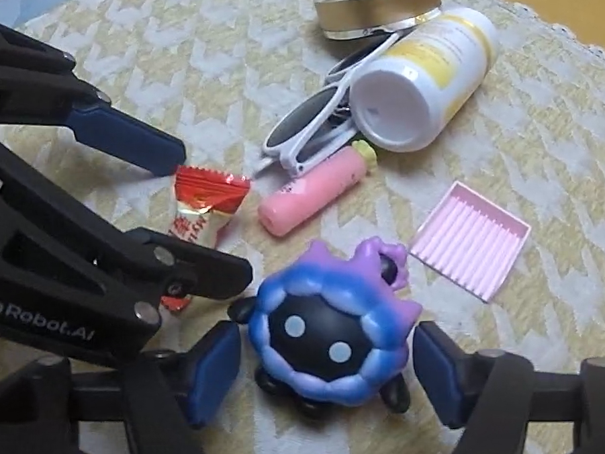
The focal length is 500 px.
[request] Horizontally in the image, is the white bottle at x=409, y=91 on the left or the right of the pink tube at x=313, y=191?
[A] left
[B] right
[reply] [B] right
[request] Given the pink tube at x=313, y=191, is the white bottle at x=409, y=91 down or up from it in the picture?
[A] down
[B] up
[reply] [B] up
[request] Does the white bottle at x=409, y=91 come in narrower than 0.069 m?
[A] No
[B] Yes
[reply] [B] Yes
